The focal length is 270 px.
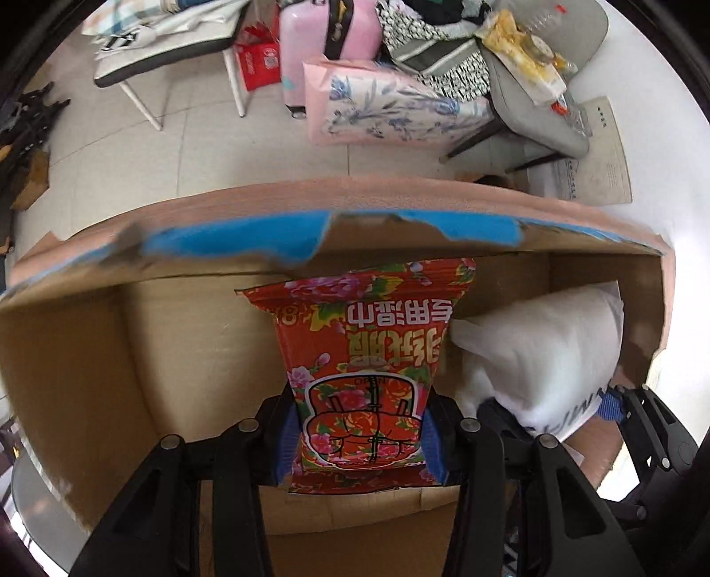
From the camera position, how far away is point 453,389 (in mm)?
160

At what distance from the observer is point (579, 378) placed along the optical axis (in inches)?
3.31

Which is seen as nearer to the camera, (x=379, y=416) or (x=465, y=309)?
(x=379, y=416)

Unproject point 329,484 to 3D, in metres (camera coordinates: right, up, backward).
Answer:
(-0.012, -0.080, -0.099)

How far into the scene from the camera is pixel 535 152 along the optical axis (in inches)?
32.64

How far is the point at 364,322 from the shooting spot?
0.086 metres

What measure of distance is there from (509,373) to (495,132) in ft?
2.439

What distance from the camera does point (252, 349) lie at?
0.151 m

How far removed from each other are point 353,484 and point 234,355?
0.326ft

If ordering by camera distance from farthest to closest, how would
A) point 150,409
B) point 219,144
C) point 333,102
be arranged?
point 219,144 > point 333,102 > point 150,409

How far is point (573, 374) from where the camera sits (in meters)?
0.084

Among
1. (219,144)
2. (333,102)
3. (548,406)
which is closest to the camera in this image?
(548,406)

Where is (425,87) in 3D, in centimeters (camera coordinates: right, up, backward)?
(16.5, 51.4, -49.5)

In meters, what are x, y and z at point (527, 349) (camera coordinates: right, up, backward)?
(0.066, -0.019, -0.090)

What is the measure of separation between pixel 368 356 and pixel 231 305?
0.095 metres

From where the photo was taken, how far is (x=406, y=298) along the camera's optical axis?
0.087 m

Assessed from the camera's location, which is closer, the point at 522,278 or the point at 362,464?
the point at 362,464

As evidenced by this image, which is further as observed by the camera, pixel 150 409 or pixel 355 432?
pixel 150 409

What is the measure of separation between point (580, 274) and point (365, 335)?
0.594 feet

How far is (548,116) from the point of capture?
0.480 m

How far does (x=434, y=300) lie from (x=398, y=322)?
14 mm

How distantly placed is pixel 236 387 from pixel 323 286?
0.363ft

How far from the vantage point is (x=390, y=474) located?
10.0cm

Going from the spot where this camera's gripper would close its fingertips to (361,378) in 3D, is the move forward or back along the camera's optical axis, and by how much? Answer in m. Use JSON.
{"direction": "back", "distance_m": 0.042}

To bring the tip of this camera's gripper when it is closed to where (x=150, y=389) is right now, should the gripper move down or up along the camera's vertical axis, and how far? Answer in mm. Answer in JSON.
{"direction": "down", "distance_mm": 26}

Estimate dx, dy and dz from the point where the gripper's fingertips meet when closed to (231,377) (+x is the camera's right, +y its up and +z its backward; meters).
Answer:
(-0.077, -0.013, -0.021)

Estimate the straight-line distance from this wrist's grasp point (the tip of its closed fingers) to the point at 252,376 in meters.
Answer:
0.069
